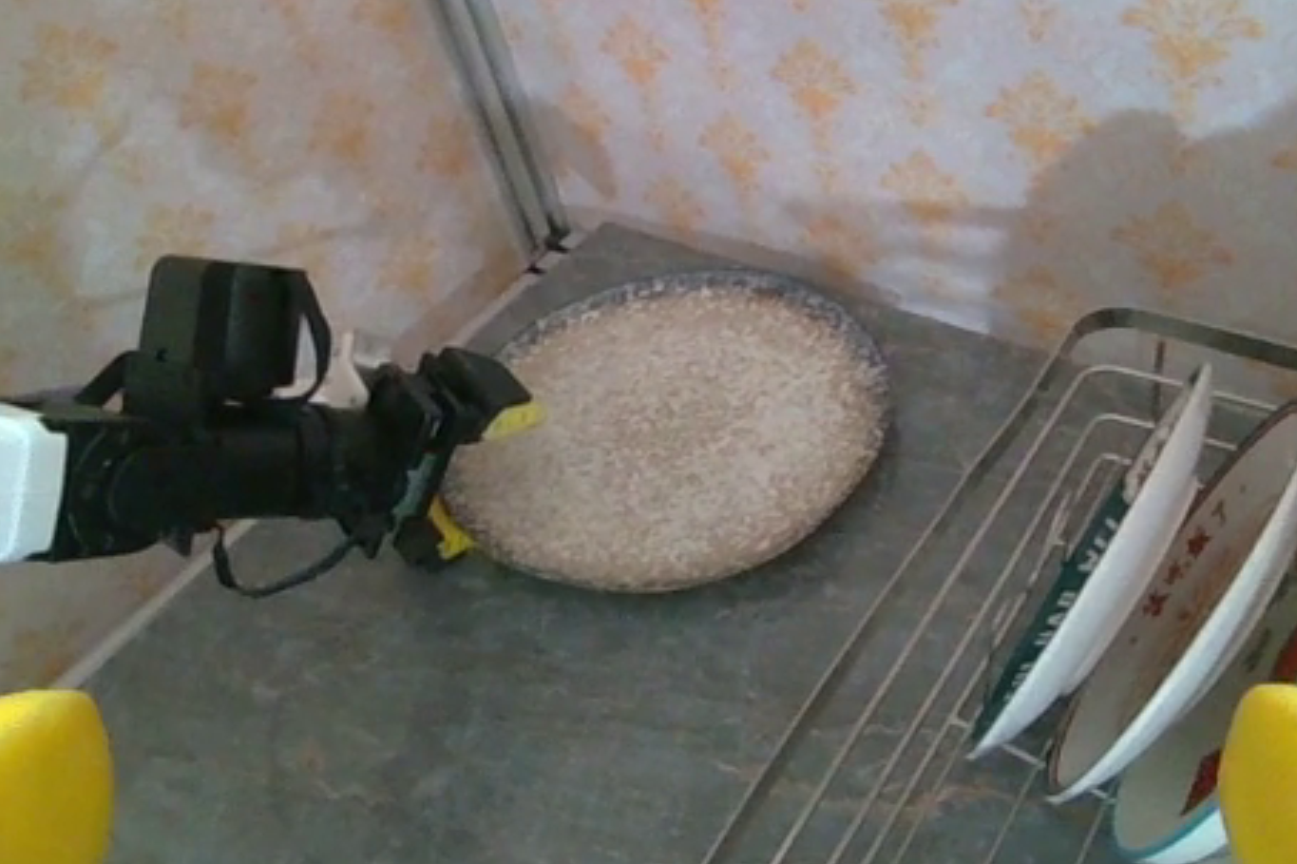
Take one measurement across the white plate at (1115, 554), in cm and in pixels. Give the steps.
Real span ≈ 14.4 cm
Edges: (975, 754), (1204, 434)
Apparent span = sqrt((1204 - 975)^2 + (754 - 434)^2) = 393 px
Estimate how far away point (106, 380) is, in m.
0.49
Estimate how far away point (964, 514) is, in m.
0.59
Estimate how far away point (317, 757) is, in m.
0.57
